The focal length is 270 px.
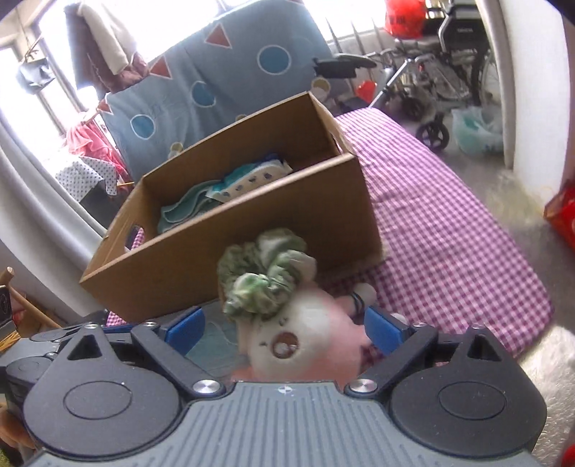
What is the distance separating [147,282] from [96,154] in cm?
200.7

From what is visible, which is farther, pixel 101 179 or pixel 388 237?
pixel 101 179

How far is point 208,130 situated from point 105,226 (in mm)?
921

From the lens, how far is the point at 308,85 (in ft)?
4.827

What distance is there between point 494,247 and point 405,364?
22.4cm

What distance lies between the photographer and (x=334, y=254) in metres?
0.263

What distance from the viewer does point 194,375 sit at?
6.6 cm

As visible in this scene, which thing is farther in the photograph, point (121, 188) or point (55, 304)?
point (121, 188)

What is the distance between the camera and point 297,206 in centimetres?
21.9

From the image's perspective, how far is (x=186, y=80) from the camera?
1417mm

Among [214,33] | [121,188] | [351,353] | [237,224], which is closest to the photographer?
[351,353]

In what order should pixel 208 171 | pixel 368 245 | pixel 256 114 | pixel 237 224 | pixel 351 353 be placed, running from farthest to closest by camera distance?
pixel 208 171
pixel 256 114
pixel 368 245
pixel 237 224
pixel 351 353

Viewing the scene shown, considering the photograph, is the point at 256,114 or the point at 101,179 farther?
the point at 101,179

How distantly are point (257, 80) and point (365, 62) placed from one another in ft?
2.389

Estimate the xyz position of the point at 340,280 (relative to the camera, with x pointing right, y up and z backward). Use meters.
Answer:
(0.056, -0.035, -0.265)

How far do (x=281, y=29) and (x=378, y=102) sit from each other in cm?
86.6

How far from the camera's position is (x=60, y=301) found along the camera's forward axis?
904 mm

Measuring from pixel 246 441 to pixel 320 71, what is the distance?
138.1cm

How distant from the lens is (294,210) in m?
0.221

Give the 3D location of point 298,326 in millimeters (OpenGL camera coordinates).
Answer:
(9, -53, -170)

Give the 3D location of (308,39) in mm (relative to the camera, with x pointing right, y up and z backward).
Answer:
(141, 1225, -1259)

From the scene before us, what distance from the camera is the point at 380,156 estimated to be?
381mm

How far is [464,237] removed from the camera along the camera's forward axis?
234mm
